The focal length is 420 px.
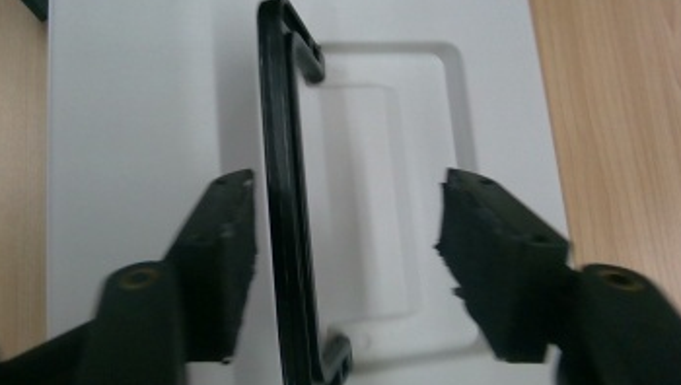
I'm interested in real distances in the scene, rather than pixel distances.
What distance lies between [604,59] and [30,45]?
417 millimetres

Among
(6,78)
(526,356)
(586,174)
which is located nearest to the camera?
(526,356)

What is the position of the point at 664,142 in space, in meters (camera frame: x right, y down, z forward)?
(0.251, -0.039, 0.343)

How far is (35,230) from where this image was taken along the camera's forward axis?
0.25m

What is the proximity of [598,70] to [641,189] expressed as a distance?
0.317ft

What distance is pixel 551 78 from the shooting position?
330 millimetres

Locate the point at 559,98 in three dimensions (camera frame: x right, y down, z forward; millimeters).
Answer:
(166, -72, 329)

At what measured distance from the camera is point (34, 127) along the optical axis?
253 mm

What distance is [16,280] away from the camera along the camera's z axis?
0.797 feet

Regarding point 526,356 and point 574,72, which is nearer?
point 526,356

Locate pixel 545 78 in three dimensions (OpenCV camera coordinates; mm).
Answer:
(156, -87, 329)

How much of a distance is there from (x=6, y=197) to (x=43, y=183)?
0.02 meters

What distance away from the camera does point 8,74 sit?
0.25 metres

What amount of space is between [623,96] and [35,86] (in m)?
0.42

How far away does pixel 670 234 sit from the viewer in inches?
13.21

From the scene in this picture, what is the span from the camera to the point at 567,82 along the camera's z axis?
1.090ft

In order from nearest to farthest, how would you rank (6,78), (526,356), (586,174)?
1. (526,356)
2. (6,78)
3. (586,174)

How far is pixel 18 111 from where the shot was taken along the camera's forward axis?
0.25 m

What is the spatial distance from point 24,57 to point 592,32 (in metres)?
0.41

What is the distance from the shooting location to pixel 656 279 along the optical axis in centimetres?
33.0

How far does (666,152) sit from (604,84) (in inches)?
2.82

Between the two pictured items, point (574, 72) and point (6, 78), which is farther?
point (574, 72)
